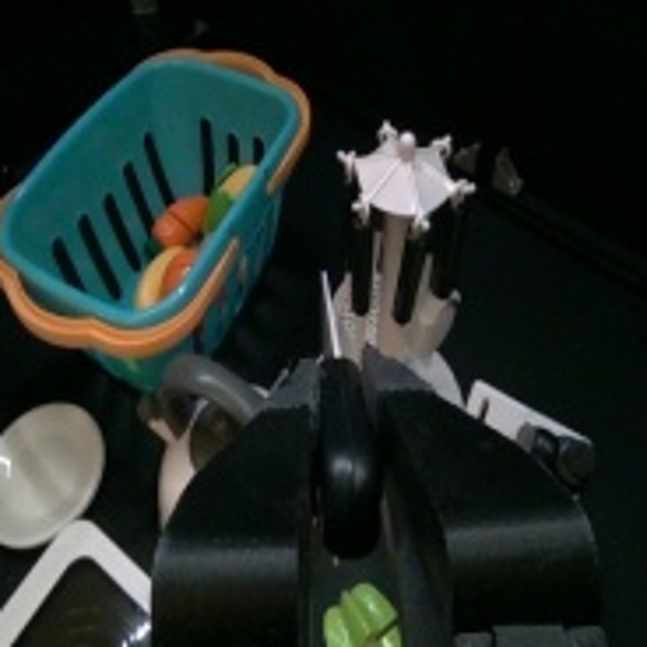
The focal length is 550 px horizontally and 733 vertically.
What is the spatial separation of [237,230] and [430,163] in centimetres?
15.5

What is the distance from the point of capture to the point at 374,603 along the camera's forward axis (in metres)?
0.357

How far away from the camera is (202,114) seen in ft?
1.742

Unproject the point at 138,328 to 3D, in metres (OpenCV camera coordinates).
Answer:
(-0.122, 0.003, 0.362)

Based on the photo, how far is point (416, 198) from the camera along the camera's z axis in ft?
1.010

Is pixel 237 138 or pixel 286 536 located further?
pixel 237 138

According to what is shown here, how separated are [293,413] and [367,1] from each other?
1.916 feet

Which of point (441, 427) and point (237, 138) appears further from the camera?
point (237, 138)

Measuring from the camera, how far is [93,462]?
1.452ft

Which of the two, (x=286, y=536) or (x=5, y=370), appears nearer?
(x=286, y=536)

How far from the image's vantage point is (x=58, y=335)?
1.209ft

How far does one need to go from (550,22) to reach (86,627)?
53.0 centimetres

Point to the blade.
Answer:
(332, 321)

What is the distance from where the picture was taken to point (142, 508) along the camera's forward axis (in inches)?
17.09

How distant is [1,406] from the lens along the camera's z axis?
19.26 inches

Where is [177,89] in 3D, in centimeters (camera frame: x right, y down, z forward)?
(-14.0, -16.8, 52.3)

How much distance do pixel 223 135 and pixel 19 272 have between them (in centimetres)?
21.6

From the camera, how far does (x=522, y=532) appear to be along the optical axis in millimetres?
73
